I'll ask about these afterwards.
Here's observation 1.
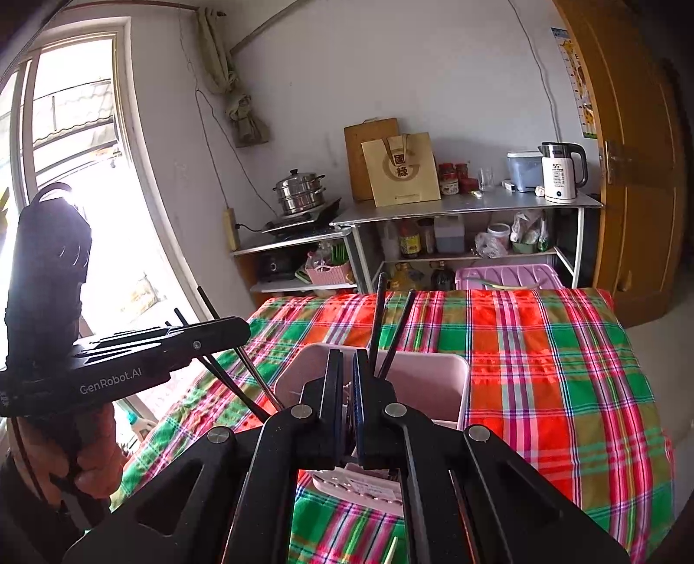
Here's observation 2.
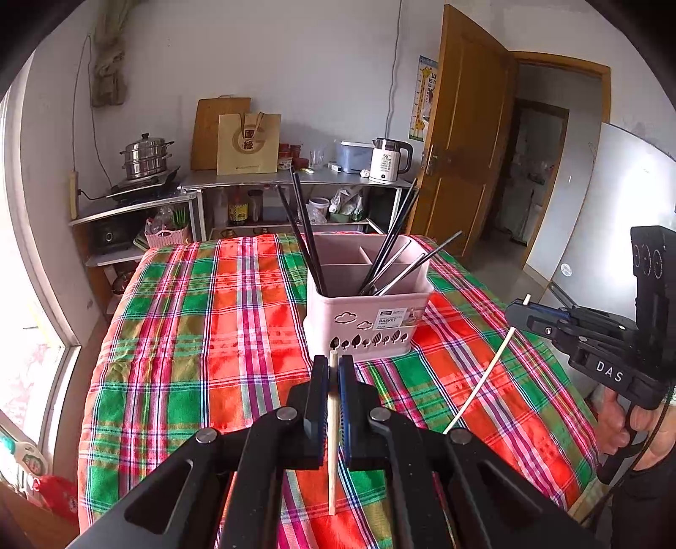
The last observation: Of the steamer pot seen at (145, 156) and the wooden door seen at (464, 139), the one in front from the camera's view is the steamer pot.
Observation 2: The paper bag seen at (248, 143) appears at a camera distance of 1063 mm.
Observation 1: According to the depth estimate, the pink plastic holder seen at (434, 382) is 200 mm from the camera.
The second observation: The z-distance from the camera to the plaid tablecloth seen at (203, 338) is 334 mm.
